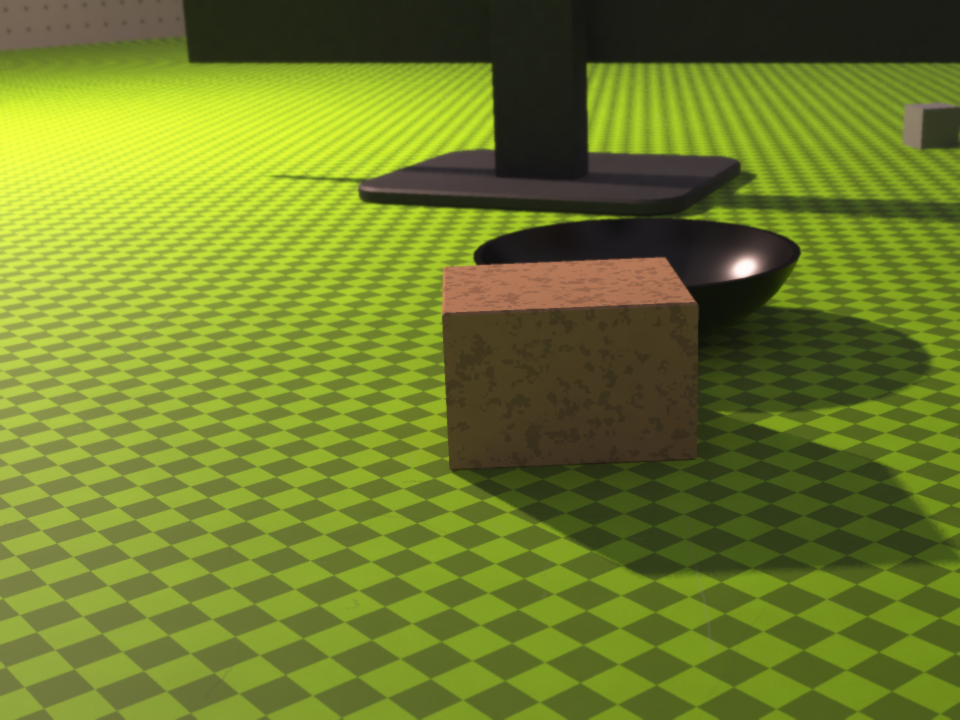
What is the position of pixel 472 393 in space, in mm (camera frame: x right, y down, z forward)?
(-2, 10, 405)

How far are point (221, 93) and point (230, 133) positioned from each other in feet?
1.237

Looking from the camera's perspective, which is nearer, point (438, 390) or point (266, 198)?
point (438, 390)

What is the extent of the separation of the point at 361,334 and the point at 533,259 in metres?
0.085

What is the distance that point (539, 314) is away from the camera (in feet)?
1.305

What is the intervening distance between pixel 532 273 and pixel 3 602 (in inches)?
7.62

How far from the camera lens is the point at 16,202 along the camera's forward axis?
0.907 meters

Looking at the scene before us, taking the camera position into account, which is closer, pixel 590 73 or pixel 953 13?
pixel 953 13

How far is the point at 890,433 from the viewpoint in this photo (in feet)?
1.407

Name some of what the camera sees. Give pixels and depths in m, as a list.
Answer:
- monitor (554, 78): 0.831 m
- cube (931, 125): 0.968 m

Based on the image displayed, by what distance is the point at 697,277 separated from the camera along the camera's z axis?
23.10 inches

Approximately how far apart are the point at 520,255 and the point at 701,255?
8.1 cm

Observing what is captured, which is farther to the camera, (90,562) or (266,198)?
(266,198)

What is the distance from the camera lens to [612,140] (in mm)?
1077

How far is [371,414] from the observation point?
1.528 feet

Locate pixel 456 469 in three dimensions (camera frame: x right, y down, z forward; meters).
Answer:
(-0.007, 0.034, 0.412)

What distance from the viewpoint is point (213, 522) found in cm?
38.2

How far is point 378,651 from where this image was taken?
0.309 metres
